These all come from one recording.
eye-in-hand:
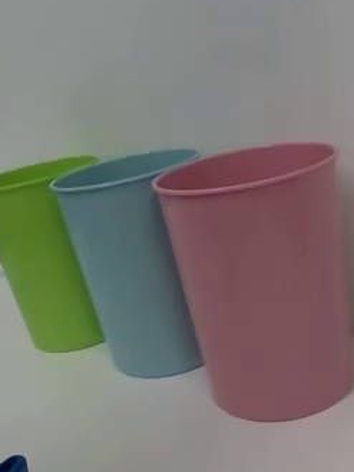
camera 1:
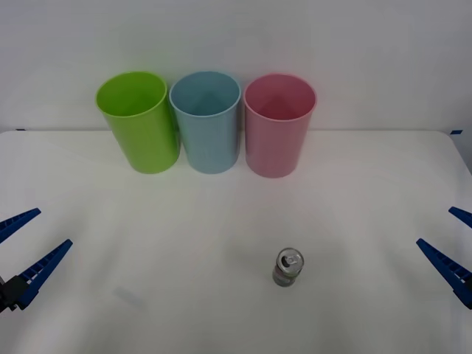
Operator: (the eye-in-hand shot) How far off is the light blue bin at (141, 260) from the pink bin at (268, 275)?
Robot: I get 16.6 centimeters.
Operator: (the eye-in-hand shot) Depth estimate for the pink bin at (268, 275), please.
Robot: 45.4 centimeters.
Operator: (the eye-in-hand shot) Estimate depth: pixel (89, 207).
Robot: Pixel (89, 207) sits about 56.9 centimeters away.
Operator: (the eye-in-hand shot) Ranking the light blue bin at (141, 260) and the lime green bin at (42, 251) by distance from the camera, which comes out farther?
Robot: It's the lime green bin.
